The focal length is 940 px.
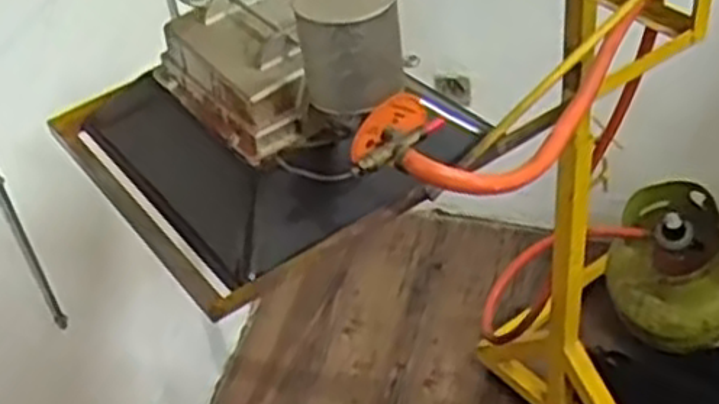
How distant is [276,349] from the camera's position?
1.947 metres

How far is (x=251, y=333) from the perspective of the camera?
1.973m

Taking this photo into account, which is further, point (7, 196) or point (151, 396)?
point (151, 396)

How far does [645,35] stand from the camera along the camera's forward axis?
104.8 centimetres

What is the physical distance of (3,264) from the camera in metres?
1.204

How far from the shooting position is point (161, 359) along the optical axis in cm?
160.9

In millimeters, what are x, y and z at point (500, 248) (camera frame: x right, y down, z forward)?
(320, 105, 2142)

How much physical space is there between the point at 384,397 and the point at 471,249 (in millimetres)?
445

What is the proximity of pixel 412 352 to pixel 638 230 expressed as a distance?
55.7 cm

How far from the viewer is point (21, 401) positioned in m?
1.253

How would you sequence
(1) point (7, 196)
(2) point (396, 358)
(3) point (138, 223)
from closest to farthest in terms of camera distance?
(3) point (138, 223) → (1) point (7, 196) → (2) point (396, 358)

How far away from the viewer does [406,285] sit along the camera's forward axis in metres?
2.055

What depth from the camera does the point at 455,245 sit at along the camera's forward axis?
83.57 inches

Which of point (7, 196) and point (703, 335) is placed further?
point (703, 335)

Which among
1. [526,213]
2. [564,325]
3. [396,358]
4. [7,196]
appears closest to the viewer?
[7,196]

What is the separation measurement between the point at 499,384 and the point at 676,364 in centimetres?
35.3

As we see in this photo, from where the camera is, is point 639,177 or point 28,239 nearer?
point 28,239

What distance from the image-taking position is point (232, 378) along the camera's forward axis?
6.211 ft

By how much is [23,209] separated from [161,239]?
0.437 m

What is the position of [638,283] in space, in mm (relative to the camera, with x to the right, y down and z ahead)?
(487, 142, 1651)

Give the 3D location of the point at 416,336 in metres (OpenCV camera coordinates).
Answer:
(0.119, 0.281, 1.969)

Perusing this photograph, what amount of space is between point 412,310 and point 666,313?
58.7 cm

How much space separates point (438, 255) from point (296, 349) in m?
0.396
